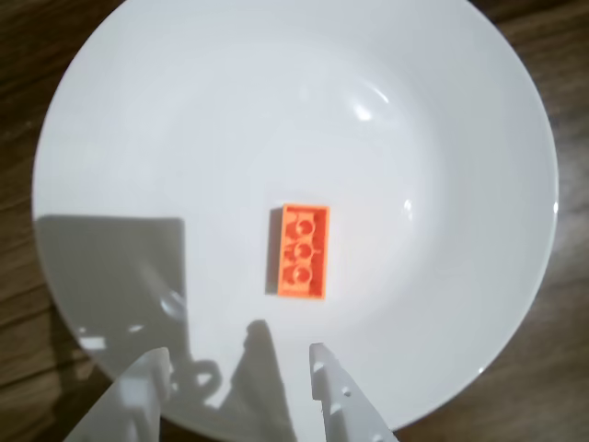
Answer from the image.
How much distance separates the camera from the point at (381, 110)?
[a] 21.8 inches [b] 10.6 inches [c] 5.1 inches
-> [c] 5.1 inches
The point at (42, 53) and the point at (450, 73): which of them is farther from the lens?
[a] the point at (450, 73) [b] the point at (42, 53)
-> [b] the point at (42, 53)
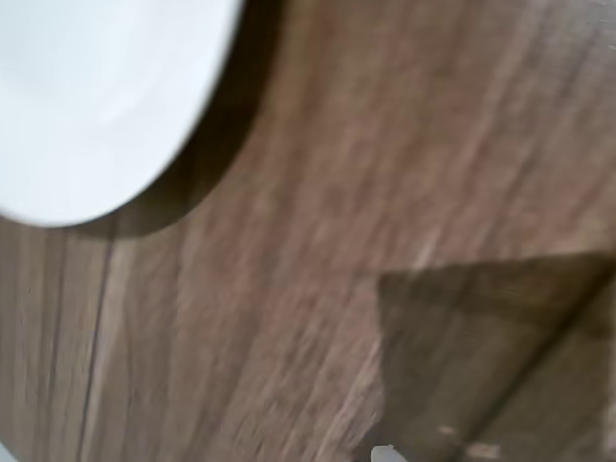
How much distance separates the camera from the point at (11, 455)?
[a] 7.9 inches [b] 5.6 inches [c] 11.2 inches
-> [c] 11.2 inches
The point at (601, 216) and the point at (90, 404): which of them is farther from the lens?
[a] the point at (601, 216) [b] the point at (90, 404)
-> [b] the point at (90, 404)
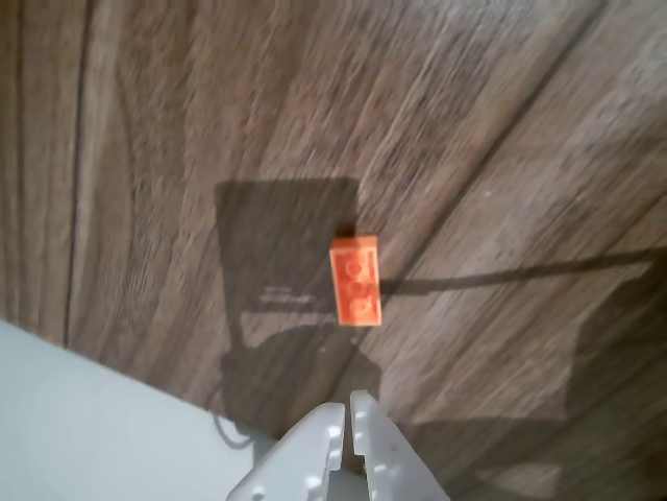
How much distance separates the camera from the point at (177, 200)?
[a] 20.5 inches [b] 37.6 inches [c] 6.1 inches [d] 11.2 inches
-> [c] 6.1 inches
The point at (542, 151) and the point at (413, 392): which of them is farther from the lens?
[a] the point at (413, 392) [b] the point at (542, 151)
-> [a] the point at (413, 392)
